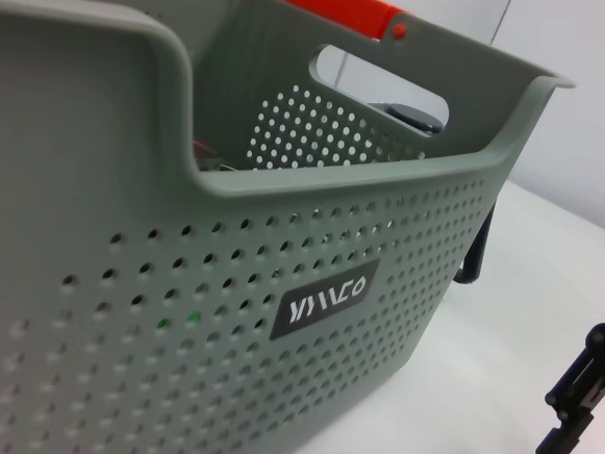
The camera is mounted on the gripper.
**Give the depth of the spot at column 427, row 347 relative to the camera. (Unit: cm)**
The spot at column 427, row 347 sits about 43.1 cm away.

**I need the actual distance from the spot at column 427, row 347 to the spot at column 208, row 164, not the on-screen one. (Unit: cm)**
Estimated: 19.6 cm.

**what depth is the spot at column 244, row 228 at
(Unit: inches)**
It's 7.1 in away.

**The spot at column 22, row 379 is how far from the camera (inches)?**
That's 6.1 in.

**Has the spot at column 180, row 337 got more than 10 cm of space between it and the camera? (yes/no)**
yes

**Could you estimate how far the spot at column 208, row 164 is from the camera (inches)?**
Roughly 14.0 in.

